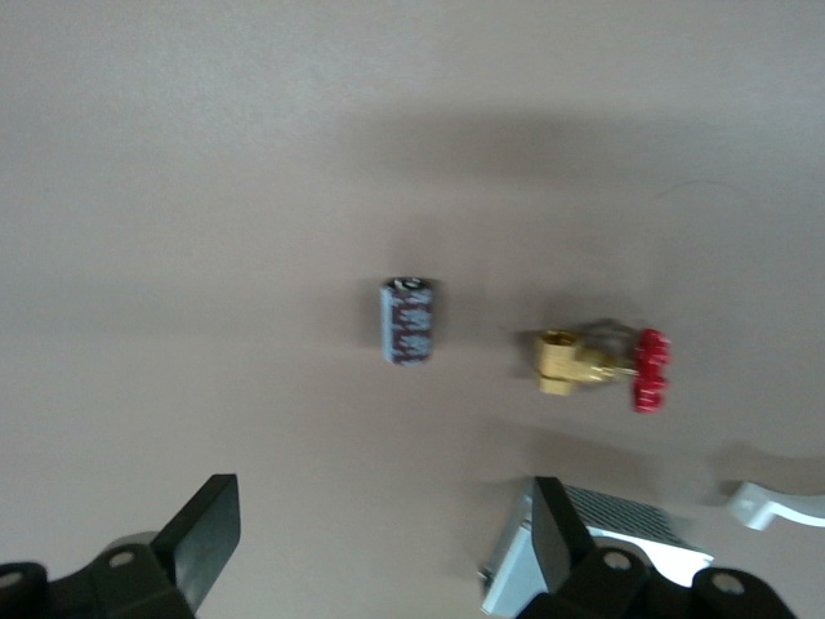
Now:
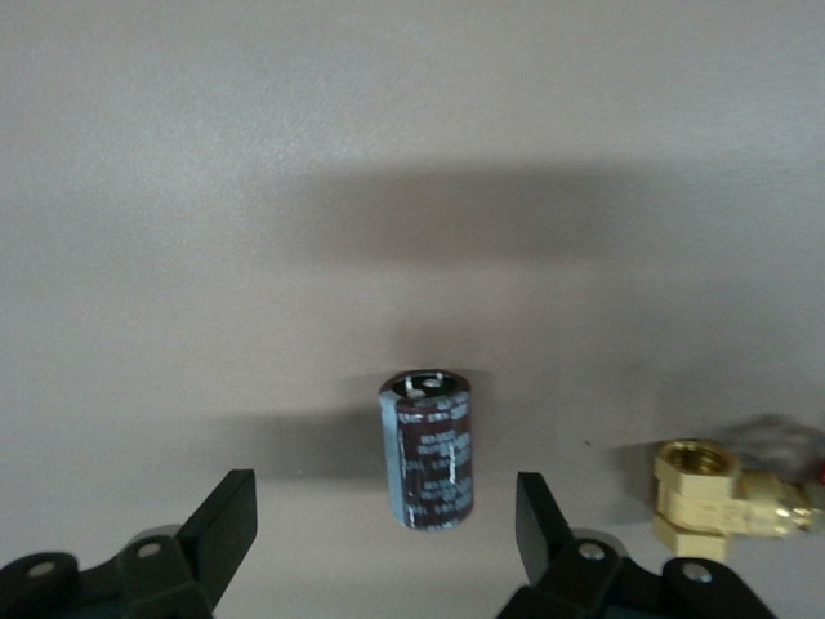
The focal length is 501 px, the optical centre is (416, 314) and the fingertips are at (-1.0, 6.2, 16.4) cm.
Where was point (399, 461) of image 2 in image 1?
[388, 324]
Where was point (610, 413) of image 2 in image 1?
[516, 310]
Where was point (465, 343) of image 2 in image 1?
[437, 255]
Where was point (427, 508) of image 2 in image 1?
[402, 351]
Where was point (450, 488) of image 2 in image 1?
[417, 341]
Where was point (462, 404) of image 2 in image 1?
[428, 296]
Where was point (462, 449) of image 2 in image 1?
[425, 320]
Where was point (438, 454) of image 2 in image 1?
[411, 321]
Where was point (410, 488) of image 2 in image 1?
[393, 339]
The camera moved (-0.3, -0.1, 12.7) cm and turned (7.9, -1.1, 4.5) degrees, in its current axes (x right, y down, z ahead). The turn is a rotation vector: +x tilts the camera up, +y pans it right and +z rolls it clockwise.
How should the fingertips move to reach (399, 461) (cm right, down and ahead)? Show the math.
In image 1: (388, 324)
Lens distortion: small
Corrected for the turn = (388, 324) rotated by (-7.9, 1.1, -4.5) degrees = (401, 395)
Parallax in y = 395 − 461 = -66 px
Pixels from centre = 395 − 314 = 81 px
Depth = (focal length × move down − pixels from centre × move ahead) ÷ parallax = (501 × (-0.1) − 81 × 12.7) ÷ (-66) = (-50.1 − 1028.7) ÷ (-66) = -1078.8 ÷ (-66) = 16.3 cm
Right of the camera = (x − centre x) × depth ÷ focal length = (399 − 416) × 16.3 ÷ 501 = -0.6 cm
Down from the camera = (y − centre y) × depth ÷ focal length = (461 − 314) × 16.3 ÷ 501 = 4.8 cm
From the fingertips = (right, down, depth) − fingertips = (-0.6, 4.8, 16.3) − (-1.0, 6.2, 16.4) = (0.4, -1.4, -0.1) cm
If I closed now, would that point be between the fingertips? maybe
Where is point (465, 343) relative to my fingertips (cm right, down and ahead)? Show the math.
In image 1: (437, 255)
Lens distortion: small, but the parallax is too slight for a reliable depth
Depth by eye ≈ 17.8 cm
Right of the camera = (x − centre x) × depth ÷ focal length = (465 − 416) × 17.8 ÷ 501 = 1.7 cm
Down from the camera = (y − centre y) × depth ÷ focal length = (343 − 314) × 17.8 ÷ 501 = 1.0 cm
From the fingertips = (right, down, depth) − fingertips = (1.7, 1.0, 17.8) − (-1.0, 6.2, 16.4) = (2.7, -5.2, 1.4) cm
If I closed now, would that point be between the fingertips? no
